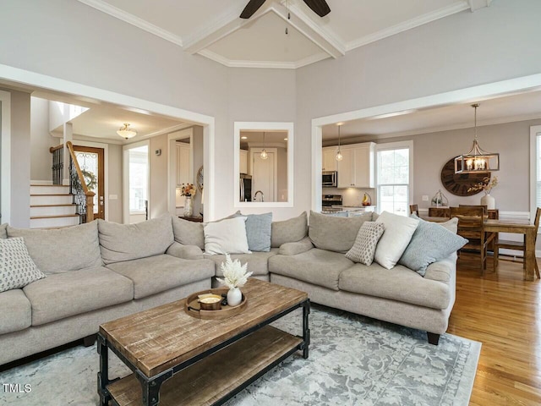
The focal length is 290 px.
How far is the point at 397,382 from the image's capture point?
6.06ft

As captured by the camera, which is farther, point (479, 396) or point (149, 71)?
point (149, 71)

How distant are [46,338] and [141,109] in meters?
2.65

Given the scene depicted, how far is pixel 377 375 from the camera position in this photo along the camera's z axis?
6.29 ft

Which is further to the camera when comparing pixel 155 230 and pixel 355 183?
pixel 355 183

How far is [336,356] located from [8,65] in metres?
3.75

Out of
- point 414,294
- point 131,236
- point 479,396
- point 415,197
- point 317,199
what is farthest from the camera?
point 415,197

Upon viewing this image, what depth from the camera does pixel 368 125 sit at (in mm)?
6492

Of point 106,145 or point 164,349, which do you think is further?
point 106,145

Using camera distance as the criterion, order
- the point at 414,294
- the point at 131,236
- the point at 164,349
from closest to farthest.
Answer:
the point at 164,349, the point at 414,294, the point at 131,236

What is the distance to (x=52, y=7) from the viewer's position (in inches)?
114

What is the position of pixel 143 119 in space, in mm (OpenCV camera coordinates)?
(-2522, -1651, 5805)

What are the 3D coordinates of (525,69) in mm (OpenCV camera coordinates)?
(2523, -1318, 2898)

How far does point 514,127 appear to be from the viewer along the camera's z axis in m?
5.71

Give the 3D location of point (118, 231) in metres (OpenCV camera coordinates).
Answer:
(-1.58, 0.29, 3.04)

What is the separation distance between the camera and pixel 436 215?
579 cm

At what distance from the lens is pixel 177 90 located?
404 centimetres

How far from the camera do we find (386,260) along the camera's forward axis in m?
2.74

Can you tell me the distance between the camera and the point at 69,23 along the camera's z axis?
9.90 ft

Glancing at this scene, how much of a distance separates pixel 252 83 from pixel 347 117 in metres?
1.63

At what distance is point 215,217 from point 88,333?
2.48m

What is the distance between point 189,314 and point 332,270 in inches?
58.3

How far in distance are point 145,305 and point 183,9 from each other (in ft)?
10.3
